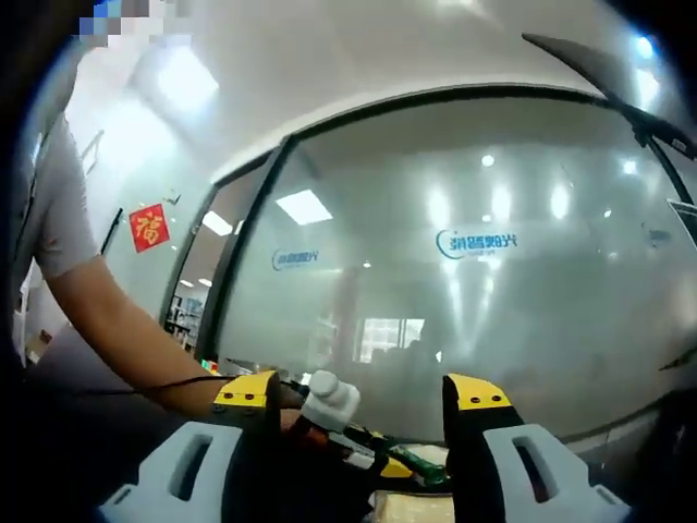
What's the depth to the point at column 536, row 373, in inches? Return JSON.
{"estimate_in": 15.2}
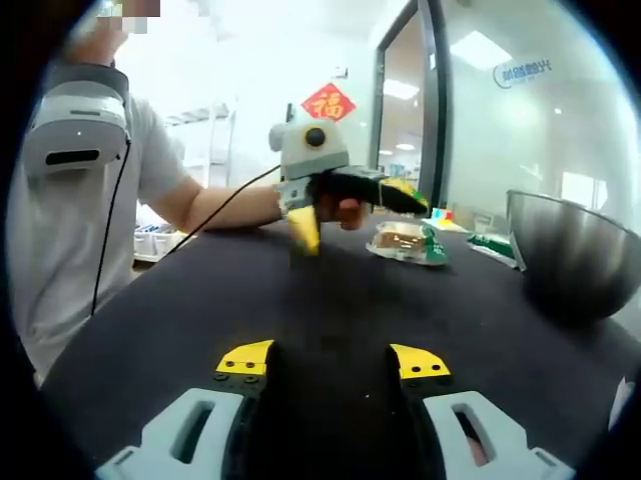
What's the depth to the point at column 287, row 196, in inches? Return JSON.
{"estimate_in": 7.6}
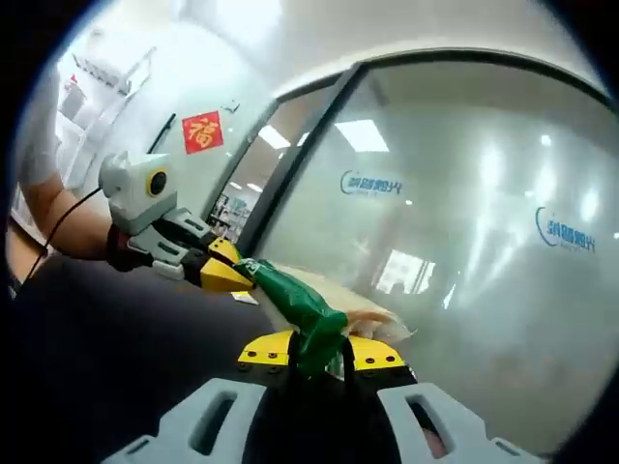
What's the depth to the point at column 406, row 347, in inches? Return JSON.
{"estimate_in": 15.6}
